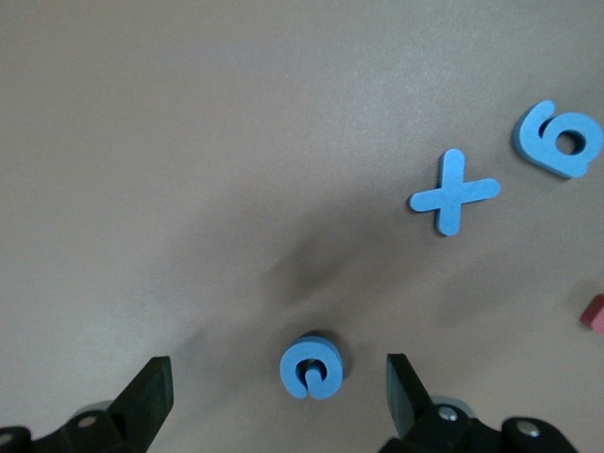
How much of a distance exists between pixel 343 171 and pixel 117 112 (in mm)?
117

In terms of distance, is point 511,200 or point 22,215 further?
point 22,215

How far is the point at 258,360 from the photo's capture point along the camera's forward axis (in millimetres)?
190

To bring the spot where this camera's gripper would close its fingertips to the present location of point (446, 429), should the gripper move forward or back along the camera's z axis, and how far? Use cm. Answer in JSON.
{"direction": "back", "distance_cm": 6.6}

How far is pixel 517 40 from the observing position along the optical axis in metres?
0.15

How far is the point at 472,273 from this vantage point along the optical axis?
0.555 ft

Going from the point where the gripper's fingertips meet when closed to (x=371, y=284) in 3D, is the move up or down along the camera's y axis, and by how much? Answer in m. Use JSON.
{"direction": "up", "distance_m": 0.032}

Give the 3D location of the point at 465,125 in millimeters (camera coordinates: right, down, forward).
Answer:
(72, -46, 161)

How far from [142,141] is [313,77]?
0.297 feet

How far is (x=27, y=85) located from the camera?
18.6 centimetres

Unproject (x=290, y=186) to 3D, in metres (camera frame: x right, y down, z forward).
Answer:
(-0.007, -0.020, 0.175)

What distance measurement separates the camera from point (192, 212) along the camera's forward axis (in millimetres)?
184

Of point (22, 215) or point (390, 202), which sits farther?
point (22, 215)

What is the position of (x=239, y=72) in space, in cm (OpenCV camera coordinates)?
(-3.0, -7.3, 17.1)

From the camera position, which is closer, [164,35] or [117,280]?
[164,35]

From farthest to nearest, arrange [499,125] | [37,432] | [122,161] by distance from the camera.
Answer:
[37,432] > [122,161] > [499,125]

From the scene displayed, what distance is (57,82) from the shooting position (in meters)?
0.18

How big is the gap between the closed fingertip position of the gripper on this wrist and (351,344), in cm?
3.9

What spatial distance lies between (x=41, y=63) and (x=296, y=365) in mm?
199

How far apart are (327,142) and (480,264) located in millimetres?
91

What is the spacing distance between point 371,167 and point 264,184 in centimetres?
5.1

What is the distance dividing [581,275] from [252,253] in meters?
0.15

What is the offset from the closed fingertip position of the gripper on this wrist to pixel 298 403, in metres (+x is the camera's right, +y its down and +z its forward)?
(0.008, 0.032, 0.027)

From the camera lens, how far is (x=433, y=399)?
0.587 feet

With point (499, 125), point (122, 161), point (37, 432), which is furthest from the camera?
point (37, 432)

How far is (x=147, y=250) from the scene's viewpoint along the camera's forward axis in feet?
0.62

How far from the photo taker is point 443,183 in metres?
0.16
